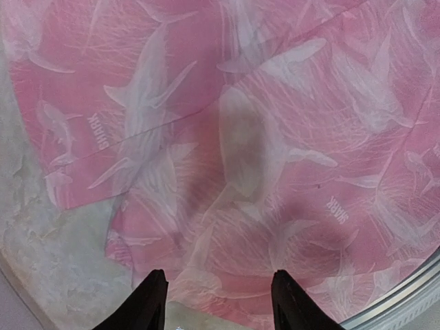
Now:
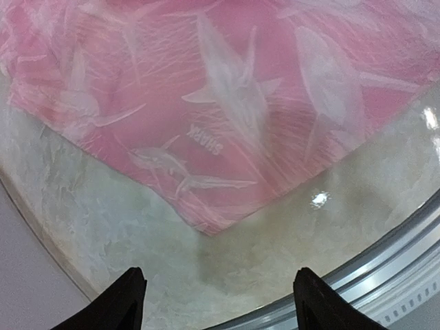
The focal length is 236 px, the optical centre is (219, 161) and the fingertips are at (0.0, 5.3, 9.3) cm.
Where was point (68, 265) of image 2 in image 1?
[23, 290]
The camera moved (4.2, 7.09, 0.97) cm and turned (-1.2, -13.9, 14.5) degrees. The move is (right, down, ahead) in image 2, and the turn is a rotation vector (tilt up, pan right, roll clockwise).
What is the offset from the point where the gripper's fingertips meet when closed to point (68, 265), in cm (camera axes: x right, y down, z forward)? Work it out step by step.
In image 1: (23, 290)
Lens distortion: too large to triangulate
Depth ≈ 22.2 cm
Right of the camera ≈ -17.9 cm
Down from the camera ≈ 12.2 cm
From the fingertips = (right, down, depth) − fingertips = (-17.9, 12.2, 22.2) − (0.0, 5.3, 9.3) = (-17.9, 6.9, 12.9) cm
Is that point where the fingertips would close? no
